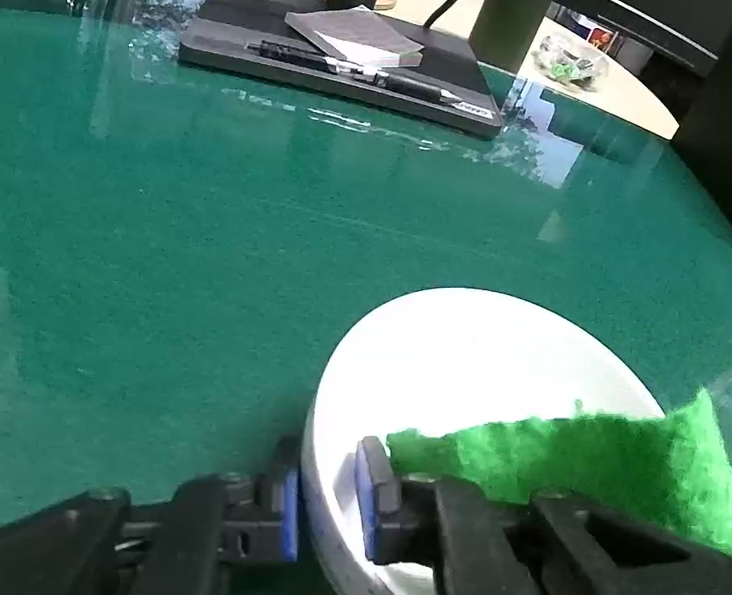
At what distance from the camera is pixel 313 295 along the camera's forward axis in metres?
0.23

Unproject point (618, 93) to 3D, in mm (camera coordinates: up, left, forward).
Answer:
(303, -378, 795)

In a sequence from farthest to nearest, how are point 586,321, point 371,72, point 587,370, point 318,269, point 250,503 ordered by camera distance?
point 371,72, point 586,321, point 318,269, point 587,370, point 250,503

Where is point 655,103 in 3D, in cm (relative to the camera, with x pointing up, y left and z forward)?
(31.5, -47.4, 85.1)

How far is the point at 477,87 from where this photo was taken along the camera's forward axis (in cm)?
41.9

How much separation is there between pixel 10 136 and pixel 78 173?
0.05m

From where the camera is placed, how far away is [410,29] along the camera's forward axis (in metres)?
0.47

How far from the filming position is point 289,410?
191mm

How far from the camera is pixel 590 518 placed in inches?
3.40

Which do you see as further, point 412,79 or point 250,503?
point 412,79

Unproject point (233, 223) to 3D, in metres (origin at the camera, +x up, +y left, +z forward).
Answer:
(0.032, 0.056, 0.248)

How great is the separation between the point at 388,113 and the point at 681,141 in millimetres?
357

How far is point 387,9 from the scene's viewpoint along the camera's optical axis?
737 millimetres

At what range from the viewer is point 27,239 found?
0.20 metres

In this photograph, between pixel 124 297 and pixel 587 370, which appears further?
pixel 124 297

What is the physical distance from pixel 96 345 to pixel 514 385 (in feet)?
0.44

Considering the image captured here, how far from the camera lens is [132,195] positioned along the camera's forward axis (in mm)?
241

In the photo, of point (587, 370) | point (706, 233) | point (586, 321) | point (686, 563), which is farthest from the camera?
point (706, 233)

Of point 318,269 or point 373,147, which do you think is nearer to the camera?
point 318,269

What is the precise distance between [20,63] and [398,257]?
0.25 meters

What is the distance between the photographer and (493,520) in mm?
86

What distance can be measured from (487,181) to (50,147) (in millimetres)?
243

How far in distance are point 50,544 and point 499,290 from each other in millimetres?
232
